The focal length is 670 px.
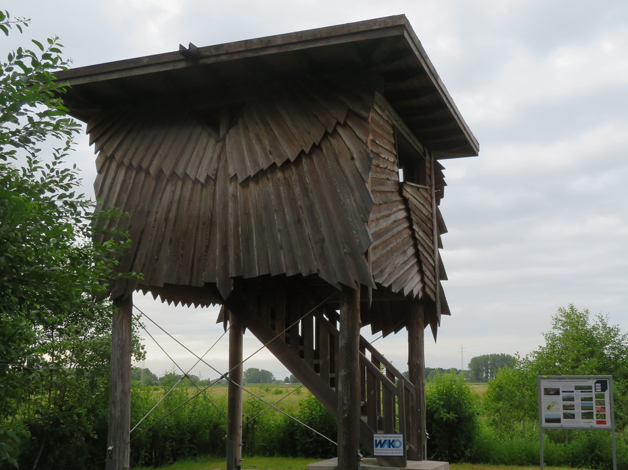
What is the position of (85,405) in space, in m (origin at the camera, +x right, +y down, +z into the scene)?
(-3.67, 2.75, 10.86)

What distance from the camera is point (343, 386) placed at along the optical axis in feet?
26.7

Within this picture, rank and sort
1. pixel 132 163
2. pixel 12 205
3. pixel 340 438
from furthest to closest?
pixel 132 163 > pixel 340 438 > pixel 12 205

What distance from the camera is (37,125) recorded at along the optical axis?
509cm

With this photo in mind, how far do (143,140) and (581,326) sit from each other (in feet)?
98.2

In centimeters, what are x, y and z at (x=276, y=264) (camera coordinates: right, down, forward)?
(-46, 38, 846)

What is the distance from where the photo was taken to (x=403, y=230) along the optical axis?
9.69m

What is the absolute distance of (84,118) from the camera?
10557 millimetres

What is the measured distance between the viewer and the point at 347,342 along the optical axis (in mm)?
8203

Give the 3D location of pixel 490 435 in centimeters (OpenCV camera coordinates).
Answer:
(390, 445, 1433)

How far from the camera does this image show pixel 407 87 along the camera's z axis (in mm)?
9062

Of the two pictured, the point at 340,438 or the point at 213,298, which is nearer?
the point at 340,438

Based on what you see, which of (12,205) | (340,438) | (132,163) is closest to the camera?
(12,205)

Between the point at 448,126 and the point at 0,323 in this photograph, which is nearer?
the point at 0,323

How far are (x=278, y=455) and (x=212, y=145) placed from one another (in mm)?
9009

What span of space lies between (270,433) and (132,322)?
6.92 m

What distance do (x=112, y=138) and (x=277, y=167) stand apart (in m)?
2.87

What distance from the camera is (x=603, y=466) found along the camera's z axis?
13.0 meters

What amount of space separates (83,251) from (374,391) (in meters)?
4.97

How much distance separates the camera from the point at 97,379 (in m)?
11.1

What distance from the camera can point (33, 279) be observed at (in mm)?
4672

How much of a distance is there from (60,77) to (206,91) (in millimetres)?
2011

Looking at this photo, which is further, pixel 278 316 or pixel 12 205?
pixel 278 316
